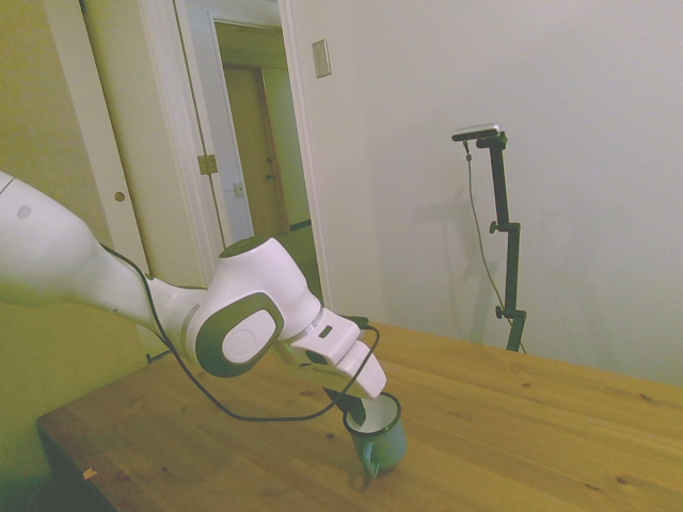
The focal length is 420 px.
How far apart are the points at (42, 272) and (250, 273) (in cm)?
20.5
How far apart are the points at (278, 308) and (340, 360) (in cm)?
10.6
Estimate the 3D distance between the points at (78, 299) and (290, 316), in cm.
23.8
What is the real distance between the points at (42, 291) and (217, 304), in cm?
16.7
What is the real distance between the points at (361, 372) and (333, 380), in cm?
7.2
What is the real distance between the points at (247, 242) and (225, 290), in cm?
6.8
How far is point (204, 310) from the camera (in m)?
0.485
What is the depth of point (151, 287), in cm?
53.4
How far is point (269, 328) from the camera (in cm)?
49.9
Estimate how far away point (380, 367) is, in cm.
56.0
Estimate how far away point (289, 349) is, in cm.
55.6
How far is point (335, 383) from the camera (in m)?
0.596
